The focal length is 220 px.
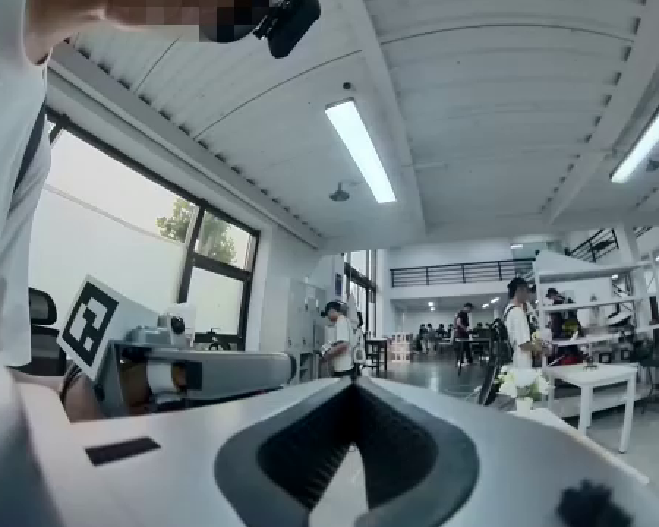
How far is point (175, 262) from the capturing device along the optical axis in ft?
7.156

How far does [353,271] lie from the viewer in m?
4.484

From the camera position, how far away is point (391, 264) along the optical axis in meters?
5.127

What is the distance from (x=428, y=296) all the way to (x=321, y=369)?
9.655 feet

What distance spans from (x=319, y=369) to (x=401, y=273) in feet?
9.966

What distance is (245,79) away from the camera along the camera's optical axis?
1.370m

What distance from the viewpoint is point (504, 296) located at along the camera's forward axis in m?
4.239

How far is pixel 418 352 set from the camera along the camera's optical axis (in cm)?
448.9

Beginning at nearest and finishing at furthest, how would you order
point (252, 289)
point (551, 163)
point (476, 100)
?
point (476, 100) < point (551, 163) < point (252, 289)

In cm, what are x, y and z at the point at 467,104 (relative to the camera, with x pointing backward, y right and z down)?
(-132.9, 106.2, -128.6)

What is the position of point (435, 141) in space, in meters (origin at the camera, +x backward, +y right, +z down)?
(-1.761, 0.963, -1.156)

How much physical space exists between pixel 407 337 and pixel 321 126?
435.1cm

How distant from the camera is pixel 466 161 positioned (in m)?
1.918

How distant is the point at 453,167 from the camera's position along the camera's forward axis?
80.49 inches

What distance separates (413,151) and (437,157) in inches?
10.34

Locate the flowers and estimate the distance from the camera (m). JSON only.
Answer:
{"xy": [525, 385], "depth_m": 0.494}

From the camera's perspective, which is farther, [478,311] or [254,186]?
[478,311]

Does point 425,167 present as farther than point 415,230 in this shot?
No
